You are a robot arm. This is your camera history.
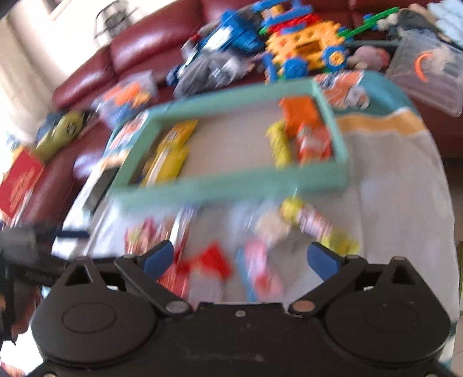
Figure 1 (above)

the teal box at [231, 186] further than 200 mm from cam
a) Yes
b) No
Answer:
a)
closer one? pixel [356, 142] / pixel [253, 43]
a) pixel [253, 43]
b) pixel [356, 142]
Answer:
b)
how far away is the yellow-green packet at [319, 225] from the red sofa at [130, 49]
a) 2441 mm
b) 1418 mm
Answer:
b)
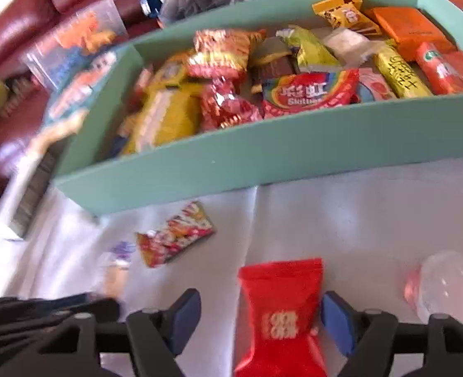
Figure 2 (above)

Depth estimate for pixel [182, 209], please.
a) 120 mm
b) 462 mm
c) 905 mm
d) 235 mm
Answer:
d)
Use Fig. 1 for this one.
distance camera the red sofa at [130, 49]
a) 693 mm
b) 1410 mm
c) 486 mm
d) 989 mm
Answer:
d)
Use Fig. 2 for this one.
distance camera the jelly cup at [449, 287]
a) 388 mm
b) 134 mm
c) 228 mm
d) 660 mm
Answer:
b)
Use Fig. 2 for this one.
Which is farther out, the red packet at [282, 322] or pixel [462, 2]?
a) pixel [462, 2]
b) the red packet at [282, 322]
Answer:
a)
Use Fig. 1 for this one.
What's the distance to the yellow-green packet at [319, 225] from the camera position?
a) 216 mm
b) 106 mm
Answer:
a)
